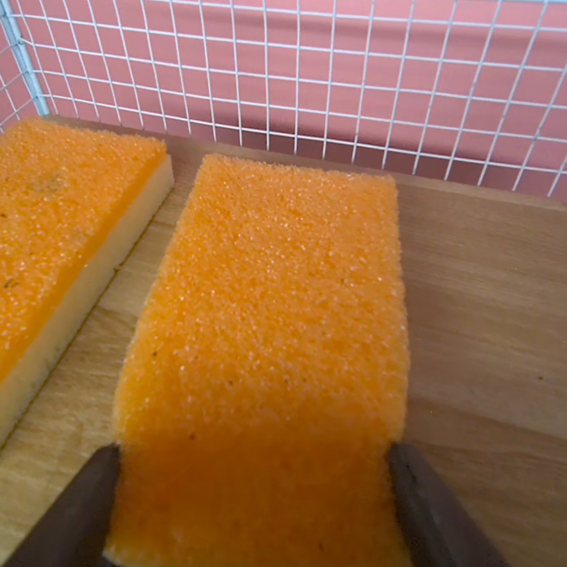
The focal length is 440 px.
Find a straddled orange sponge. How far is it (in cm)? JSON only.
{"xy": [263, 384], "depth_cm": 9.7}
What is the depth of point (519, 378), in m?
0.121
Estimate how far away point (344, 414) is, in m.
0.092
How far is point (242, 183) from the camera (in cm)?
14.8
